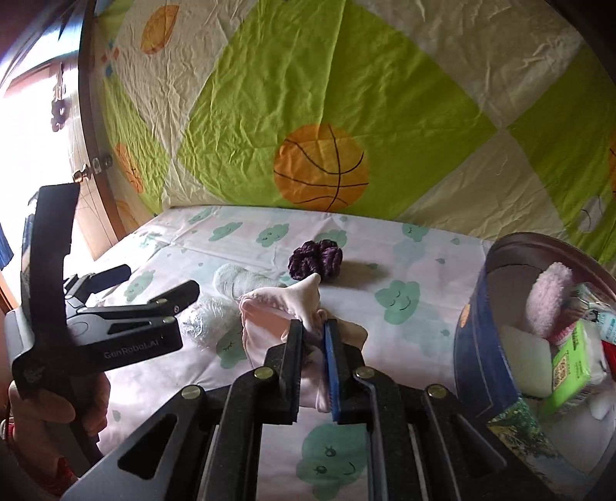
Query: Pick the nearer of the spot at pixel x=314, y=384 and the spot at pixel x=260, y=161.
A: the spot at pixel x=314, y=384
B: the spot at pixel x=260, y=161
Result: A: the spot at pixel x=314, y=384
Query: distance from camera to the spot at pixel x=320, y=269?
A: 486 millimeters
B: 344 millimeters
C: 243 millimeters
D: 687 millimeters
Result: C: 243 millimeters
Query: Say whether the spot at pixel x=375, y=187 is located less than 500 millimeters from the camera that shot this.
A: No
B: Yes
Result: B: Yes
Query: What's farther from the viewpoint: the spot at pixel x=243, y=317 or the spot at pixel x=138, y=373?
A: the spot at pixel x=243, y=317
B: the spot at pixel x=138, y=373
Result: B: the spot at pixel x=138, y=373
